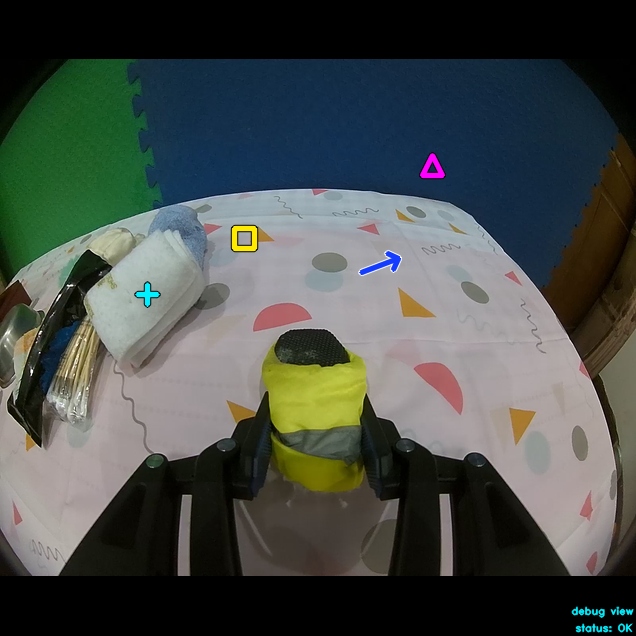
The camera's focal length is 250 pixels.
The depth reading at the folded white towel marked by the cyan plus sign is 123 millimetres.
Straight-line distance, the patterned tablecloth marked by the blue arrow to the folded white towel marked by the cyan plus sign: 212 millimetres.
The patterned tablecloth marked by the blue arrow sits 219 millimetres from the camera.
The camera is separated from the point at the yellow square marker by 239 millimetres.
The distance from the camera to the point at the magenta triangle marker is 303 millimetres.
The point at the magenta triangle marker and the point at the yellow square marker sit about 334 millimetres from each other.
